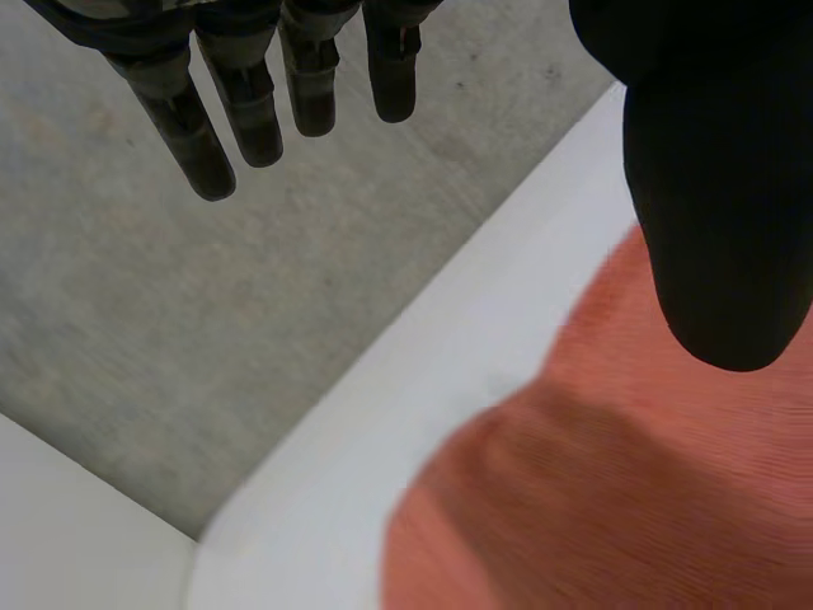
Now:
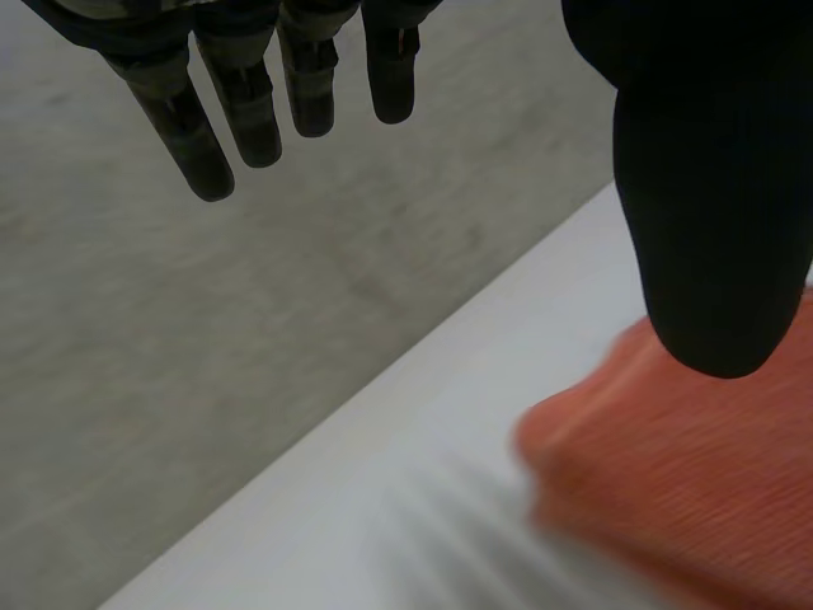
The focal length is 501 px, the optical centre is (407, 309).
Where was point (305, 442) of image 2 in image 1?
[413, 307]
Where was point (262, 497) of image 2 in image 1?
[384, 356]
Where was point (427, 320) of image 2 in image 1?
[514, 173]
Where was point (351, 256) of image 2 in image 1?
[429, 114]
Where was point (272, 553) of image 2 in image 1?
[413, 387]
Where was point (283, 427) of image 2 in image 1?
[389, 297]
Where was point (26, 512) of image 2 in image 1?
[177, 395]
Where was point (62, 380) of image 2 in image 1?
[181, 273]
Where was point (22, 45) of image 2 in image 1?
out of view
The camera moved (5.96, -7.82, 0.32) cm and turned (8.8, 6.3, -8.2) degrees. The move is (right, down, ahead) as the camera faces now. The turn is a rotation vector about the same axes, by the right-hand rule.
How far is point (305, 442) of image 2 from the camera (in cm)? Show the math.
In image 1: (413, 307)
Lens distortion: small
Without the rotation = (413, 307) rotated by (-8.8, -6.3, 8.2) degrees = (352, 381)
Parallax in y = 381 − 442 = -61 px
Pixels from centre = 381 − 309 = 72 px
Depth = (focal length × move down − pixels from centre × move ahead) / parallax = (501 × (-7.82) − 72 × 0.32) / (-61) = (-3917.82 − 23.04) / (-61) = -3940.86 / (-61) = 64.6 cm
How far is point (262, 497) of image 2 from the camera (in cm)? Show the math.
In image 1: (384, 356)
Lens distortion: small
Without the rotation = (384, 356) rotated by (-8.8, -6.3, 8.2) degrees = (315, 428)
Parallax in y = 428 − 497 = -69 px
Pixels from centre = 428 − 309 = 119 px
Depth = (focal length × move down − pixels from centre × move ahead) / parallax = (501 × (-7.82) − 119 × 0.32) / (-69) = (-3917.82 − 38.08) / (-69) = -3955.9 / (-69) = 57.3 cm
